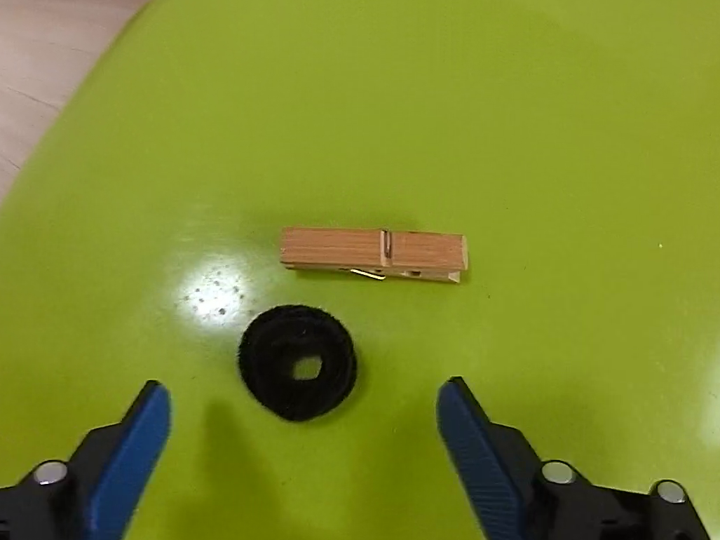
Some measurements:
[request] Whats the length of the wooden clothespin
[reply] ~2.4 in
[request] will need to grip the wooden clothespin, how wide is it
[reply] ~0.5 in
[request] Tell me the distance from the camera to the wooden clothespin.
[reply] ~5.2 in
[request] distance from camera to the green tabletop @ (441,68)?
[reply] ~6.4 in
